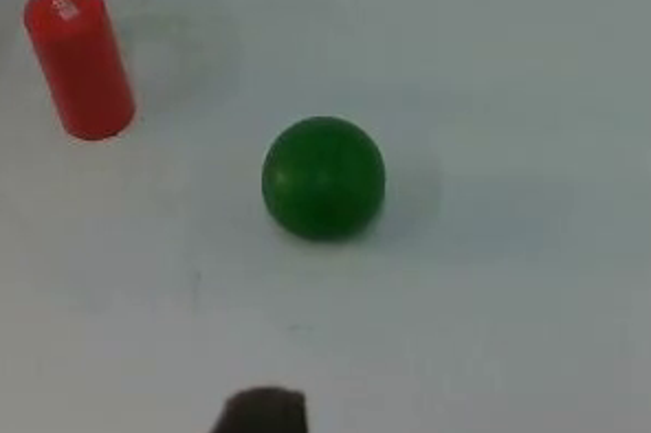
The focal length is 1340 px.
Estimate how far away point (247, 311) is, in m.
0.461
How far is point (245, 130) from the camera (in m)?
0.514
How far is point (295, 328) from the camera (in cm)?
45.5
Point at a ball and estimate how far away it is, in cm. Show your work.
Position in the image: (326, 176)
Edge pixels: (262, 180), (385, 180)
Apparent size = 385 − 262 = 123 px
True size ≈ 4.3 cm
Depth = focal length × true size / apparent size = 1340 × 4.3 / 123 = 46.8 cm
